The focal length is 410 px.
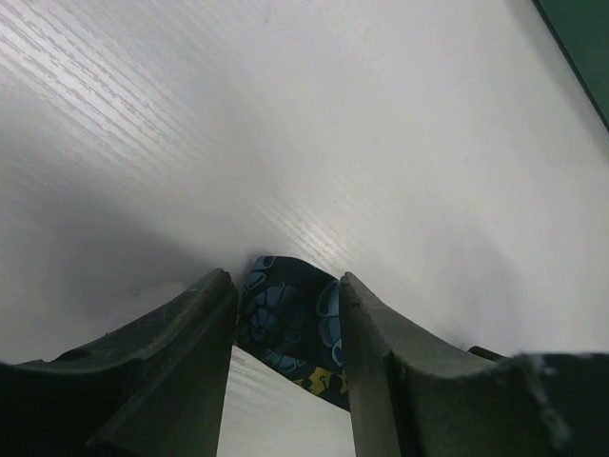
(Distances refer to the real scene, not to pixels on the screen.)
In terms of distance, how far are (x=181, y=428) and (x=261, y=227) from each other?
9.0 centimetres

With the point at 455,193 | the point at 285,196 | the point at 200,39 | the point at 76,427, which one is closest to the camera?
the point at 76,427

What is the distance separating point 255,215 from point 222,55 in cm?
5.8

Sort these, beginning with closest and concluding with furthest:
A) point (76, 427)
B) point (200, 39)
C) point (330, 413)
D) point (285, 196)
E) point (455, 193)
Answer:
point (76, 427) < point (200, 39) < point (285, 196) < point (330, 413) < point (455, 193)

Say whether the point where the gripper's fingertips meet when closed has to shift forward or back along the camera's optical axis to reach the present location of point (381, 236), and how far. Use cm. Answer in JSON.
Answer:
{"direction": "forward", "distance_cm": 5.6}

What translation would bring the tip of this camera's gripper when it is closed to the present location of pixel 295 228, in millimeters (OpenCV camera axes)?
(3, -18, 24)

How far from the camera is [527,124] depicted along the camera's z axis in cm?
26.1

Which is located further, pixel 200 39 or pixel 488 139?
pixel 488 139

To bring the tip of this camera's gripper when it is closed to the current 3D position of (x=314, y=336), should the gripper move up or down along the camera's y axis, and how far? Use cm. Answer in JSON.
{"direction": "down", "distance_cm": 2.1}

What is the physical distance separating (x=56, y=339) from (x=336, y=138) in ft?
0.417

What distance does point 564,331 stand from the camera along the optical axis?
1.231ft

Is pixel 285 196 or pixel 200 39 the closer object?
pixel 200 39

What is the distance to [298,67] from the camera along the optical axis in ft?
0.517

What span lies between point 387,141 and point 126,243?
0.123 metres

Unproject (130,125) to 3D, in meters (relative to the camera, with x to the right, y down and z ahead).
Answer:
(-0.054, -0.032, 0.128)

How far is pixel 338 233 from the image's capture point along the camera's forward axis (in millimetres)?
188

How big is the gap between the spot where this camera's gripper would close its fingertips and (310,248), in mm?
34

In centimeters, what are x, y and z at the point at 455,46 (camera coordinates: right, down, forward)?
(7.5, -9.1, 20.6)

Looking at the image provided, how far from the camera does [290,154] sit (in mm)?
164

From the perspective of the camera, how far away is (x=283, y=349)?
147mm

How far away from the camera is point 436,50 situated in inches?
7.83

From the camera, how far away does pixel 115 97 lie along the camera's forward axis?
0.124m

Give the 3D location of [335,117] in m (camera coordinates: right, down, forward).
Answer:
(0.013, -0.046, 0.173)

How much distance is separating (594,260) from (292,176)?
1.139 feet

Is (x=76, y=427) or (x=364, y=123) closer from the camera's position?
(x=76, y=427)

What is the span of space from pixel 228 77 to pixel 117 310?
3.48 inches

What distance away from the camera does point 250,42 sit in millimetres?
145
